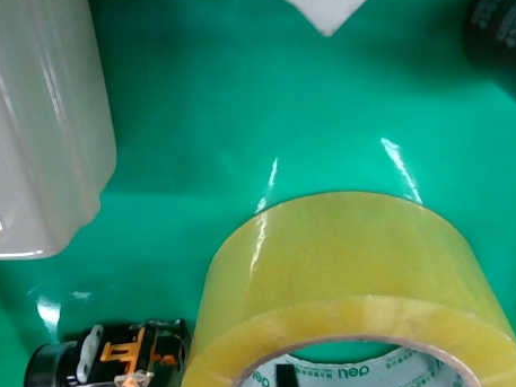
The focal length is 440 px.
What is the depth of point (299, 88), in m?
0.128
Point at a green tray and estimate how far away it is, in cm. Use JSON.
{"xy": [245, 112], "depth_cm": 13.4}
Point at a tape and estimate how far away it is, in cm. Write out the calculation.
Pixel: (333, 266)
Edges: (194, 338), (509, 326)
Size in pixels = √((509 − 194)² + (338 − 326)²) = 315 px
Physical size ≈ 9.0 cm
Distance = focal length × physical size / size in pixels = 440 × 9.0 / 315 = 12.6 cm
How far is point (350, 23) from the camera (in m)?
0.117
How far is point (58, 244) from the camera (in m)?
0.104
